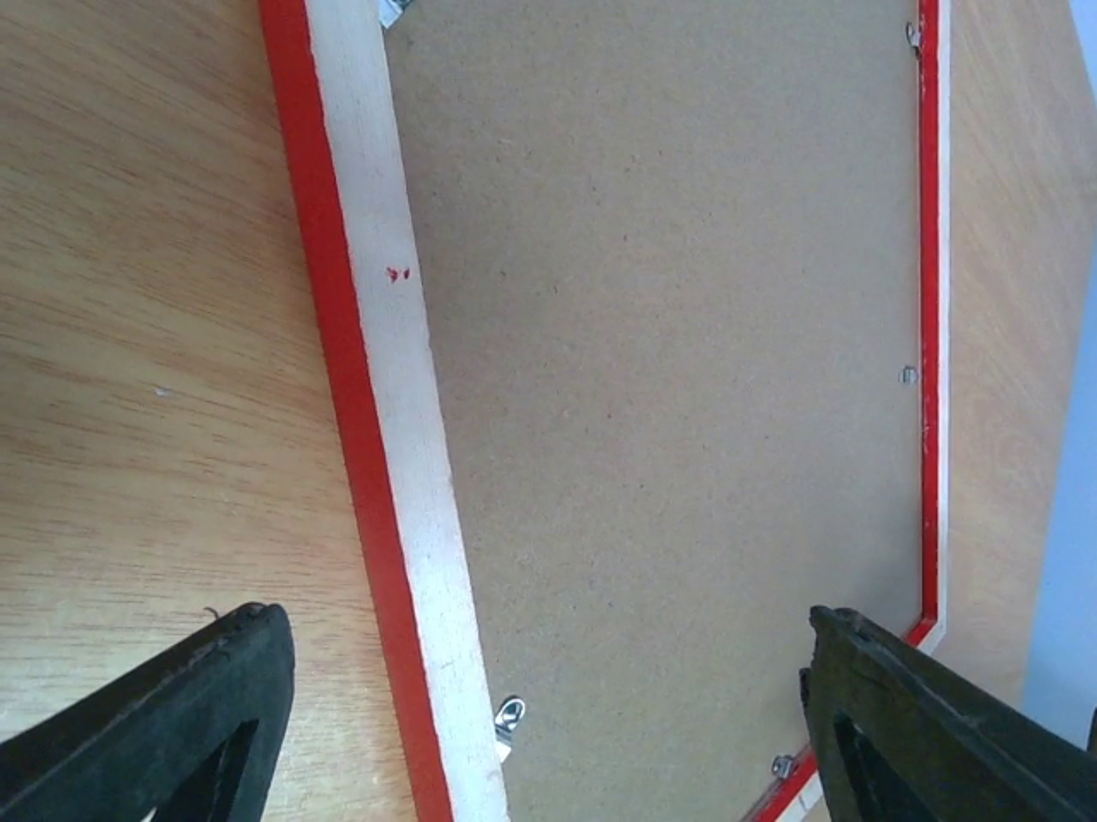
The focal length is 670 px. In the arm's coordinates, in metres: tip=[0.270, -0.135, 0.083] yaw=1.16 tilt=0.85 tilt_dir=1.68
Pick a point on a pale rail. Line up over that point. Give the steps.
Pale rail: pixel (405, 428)
Where the gripper would land: (311, 537)
Gap right in the picture ≈ 0.015 m
Gap up in the picture ≈ 0.025 m
Picture right, in the arm's axes = (cos(yaw), sin(yaw)) = (cos(1.16), sin(1.16)) = (0.399, 0.917)
Picture up, in the arm's axes = (-sin(yaw), cos(yaw)) = (-0.917, 0.399)
Move = gap right * picture right + gap up * picture up = 0.015 * (0.399, 0.917) + 0.025 * (-0.917, 0.399) = (-0.017, 0.024) m
Target = tip + move = (0.270, -0.135) + (-0.017, 0.024) = (0.253, -0.111) m
Length of the move = sqrt((-0.017)^2 + 0.024^2) = 0.029 m
Lined up to begin with (within 0.02 m)? 0.029 >= 0.02, so no
